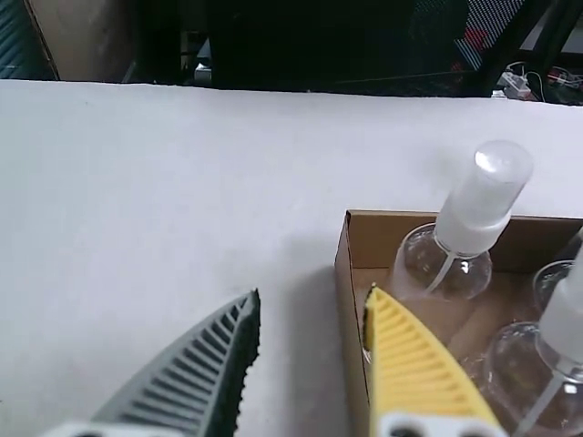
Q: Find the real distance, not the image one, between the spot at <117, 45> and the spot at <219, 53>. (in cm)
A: The distance is about 93.9 cm.
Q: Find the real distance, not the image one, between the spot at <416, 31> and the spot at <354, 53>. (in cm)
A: The distance is about 9.0 cm.
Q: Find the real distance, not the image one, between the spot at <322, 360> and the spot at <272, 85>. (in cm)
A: The distance is about 52.6 cm.
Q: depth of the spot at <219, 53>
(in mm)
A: 646 mm, roughly.
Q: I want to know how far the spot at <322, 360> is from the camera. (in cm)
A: 24.4 cm from the camera.
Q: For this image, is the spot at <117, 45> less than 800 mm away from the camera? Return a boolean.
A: False
